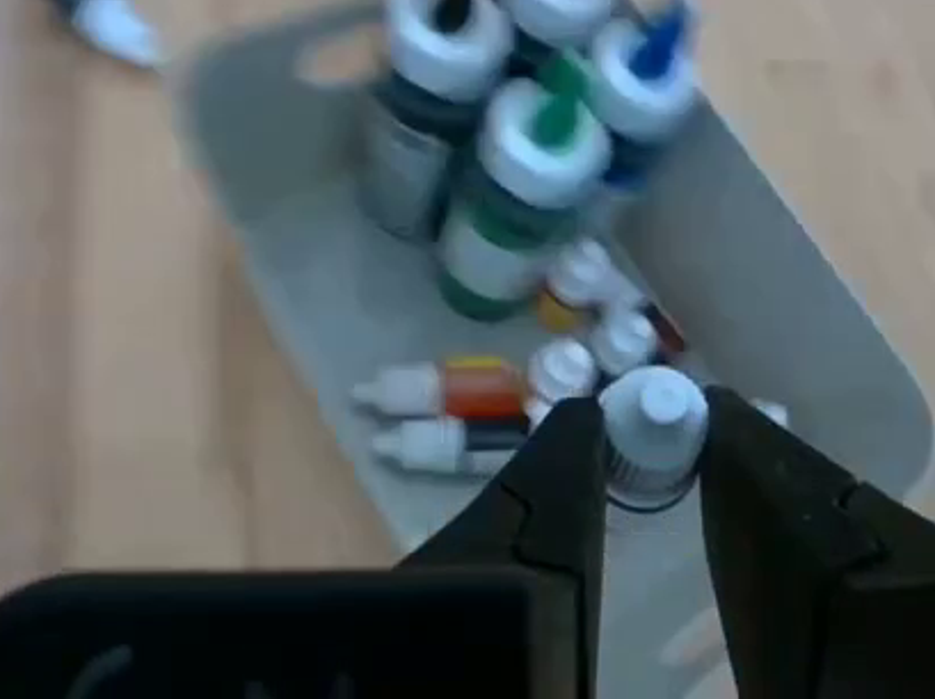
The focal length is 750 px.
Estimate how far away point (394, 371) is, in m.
0.230
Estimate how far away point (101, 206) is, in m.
0.242
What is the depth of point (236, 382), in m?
0.232
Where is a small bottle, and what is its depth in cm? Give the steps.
Pixel: (449, 35)
Endpoints: (379, 81), (485, 98)
Span in pixels = sqrt((485 - 379)^2 + (98 - 81)^2) = 107 px
Physical span: about 2.8 cm
Distance from the camera = focal length * physical span / span in pixels = 750 * 2.8 / 107 = 19.6 cm
